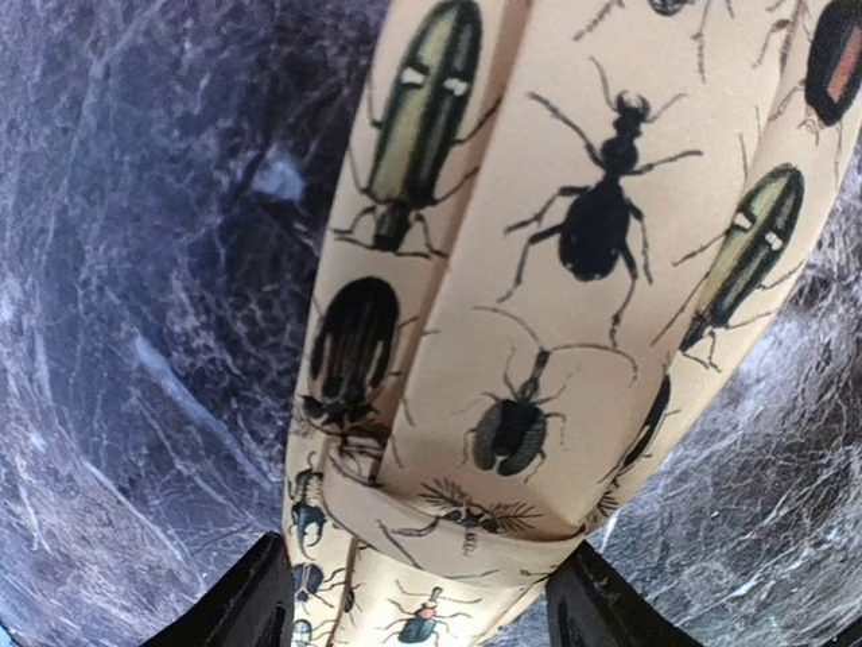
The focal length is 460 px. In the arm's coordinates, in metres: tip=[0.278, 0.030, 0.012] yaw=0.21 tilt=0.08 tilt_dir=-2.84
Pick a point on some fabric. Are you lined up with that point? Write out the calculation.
Fabric: at (587, 189)
Going straight down, the gripper lands at: (419, 558)
Gap right in the image: about 0.021 m
Gap up in the image: about 0.080 m
Image right, in the arm's axes = (cos(yaw), sin(yaw)) = (cos(0.21), sin(0.21)) = (0.978, 0.208)
Image up, in the arm's axes = (-sin(yaw), cos(yaw)) = (-0.208, 0.978)
Move = gap right * image right + gap up * image up = 0.021 * (0.978, 0.208) + 0.080 * (-0.208, 0.978) = (0.004, 0.083) m
Target = tip + move = (0.278, 0.030) + (0.004, 0.083) = (0.282, 0.113) m
Distance to move = sqrt(0.004^2 + 0.083^2) = 0.083 m
Lined up (within 0.02 m)? 0.083 >= 0.02, so no
